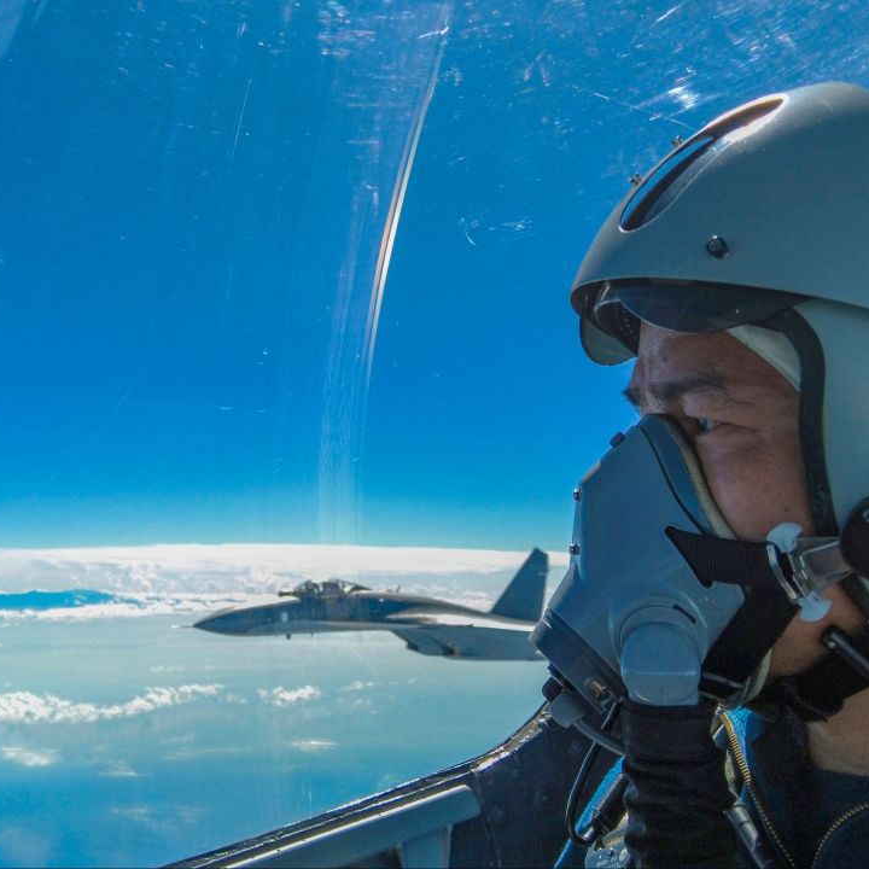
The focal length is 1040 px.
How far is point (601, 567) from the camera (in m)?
0.53
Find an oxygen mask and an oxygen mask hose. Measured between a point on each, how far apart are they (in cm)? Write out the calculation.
Oxygen mask: pixel (668, 588), depth ≈ 50.3 cm
Oxygen mask hose: pixel (675, 787), depth ≈ 47.6 cm
Gap in the image plane ≈ 8.7 cm
Depth gap = 50.3 − 47.6 = 2.7 cm
Total distance = √(gap in the image plane² + depth gap²) = √(8.7² + 2.7²) = 9.1 cm
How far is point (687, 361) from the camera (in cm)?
53.3
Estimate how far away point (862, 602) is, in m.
0.49
